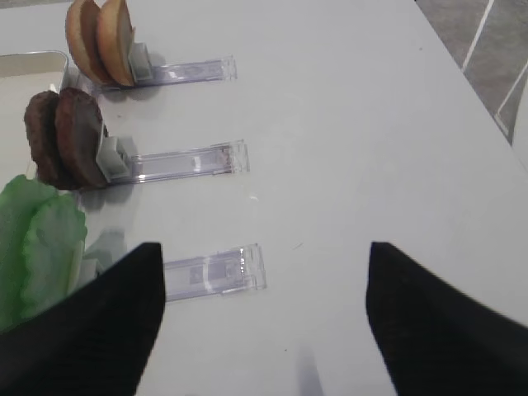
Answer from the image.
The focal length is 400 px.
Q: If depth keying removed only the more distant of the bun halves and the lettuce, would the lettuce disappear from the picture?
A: no
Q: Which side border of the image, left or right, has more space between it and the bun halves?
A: right
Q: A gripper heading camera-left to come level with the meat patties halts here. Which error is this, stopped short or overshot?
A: stopped short
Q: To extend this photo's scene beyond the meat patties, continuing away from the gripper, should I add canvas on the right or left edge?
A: left
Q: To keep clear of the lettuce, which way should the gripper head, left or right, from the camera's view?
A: right
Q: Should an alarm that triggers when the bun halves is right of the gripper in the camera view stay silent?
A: yes
